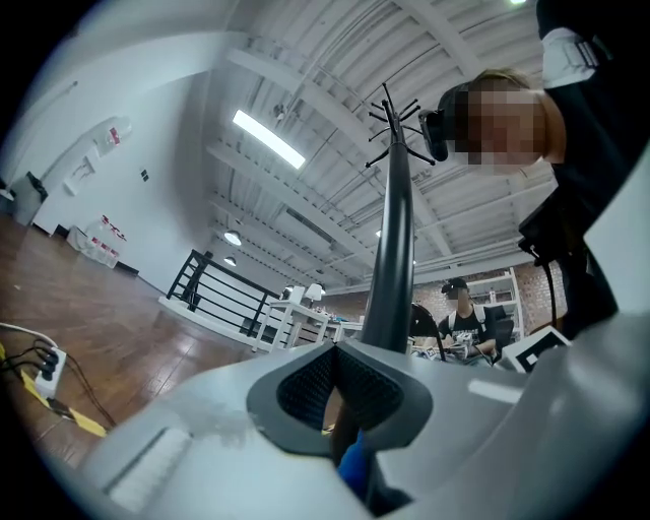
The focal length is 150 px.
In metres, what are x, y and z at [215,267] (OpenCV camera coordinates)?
(-1.823, 0.062, 2.165)

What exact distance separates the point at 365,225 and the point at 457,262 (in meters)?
2.185

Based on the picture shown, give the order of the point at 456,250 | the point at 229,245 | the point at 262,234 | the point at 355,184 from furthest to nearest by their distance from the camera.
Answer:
the point at 229,245 > the point at 262,234 > the point at 456,250 > the point at 355,184

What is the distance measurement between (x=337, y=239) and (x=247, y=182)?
2527 millimetres

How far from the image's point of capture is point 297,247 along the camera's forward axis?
4.814m

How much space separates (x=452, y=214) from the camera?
7.693ft

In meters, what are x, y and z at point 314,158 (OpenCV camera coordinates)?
(-0.245, -1.782, 2.314)

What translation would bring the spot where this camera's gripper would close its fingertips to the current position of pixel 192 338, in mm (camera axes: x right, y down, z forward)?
(-1295, 656, 977)

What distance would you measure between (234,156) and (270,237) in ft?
7.935

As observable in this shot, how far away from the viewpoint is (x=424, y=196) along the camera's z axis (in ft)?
7.489

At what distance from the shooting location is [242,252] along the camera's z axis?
18.848ft

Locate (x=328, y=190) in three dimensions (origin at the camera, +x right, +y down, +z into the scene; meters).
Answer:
(-0.005, -1.423, 2.815)

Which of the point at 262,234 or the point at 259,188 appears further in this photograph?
the point at 262,234

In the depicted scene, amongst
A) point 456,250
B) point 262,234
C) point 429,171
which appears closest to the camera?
point 429,171

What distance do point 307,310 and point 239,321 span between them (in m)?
4.890

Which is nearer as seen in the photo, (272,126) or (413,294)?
(272,126)

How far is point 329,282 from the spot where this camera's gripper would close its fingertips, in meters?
5.738

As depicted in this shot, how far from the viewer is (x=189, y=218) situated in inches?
126.39

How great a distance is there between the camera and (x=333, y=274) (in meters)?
5.332

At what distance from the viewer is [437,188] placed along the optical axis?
2072mm

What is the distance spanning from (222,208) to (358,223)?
12.279 feet

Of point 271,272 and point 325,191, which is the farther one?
point 271,272

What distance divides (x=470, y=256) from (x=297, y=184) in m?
3.819

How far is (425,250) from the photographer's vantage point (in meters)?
3.346

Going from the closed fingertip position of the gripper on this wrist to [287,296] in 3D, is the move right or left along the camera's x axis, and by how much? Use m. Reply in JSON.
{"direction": "left", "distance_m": 0.537}

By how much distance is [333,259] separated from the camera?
4.897m

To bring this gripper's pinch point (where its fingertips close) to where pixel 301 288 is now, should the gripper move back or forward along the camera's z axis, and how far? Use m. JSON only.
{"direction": "forward", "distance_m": 1.743}
